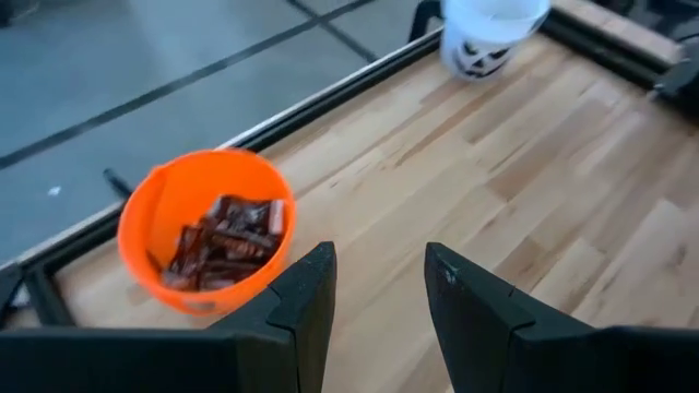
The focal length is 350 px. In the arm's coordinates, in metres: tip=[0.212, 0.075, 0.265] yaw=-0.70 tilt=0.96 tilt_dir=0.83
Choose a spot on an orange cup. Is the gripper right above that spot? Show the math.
Orange cup: pixel (204, 175)
Spot straight below the gripper: (348, 385)
Error right in the image: about -0.149 m
Error up in the image: about 0.177 m
Image right, in the arm's axes = (cos(yaw), sin(yaw)) = (cos(-0.70), sin(-0.70)) = (0.765, -0.644)
Image up, in the arm's axes = (-sin(yaw), cos(yaw)) = (0.644, 0.765)
Move = error right * image right + error up * image up = -0.149 * (0.765, -0.644) + 0.177 * (0.644, 0.765) = (0.000, 0.231) m
Goal = tip + move = (0.212, 0.075) + (0.000, 0.231) = (0.212, 0.306) m
Distance to move = sqrt(0.000^2 + 0.231^2) = 0.231 m
Lined up (within 0.02 m)? 0.231 >= 0.02, so no
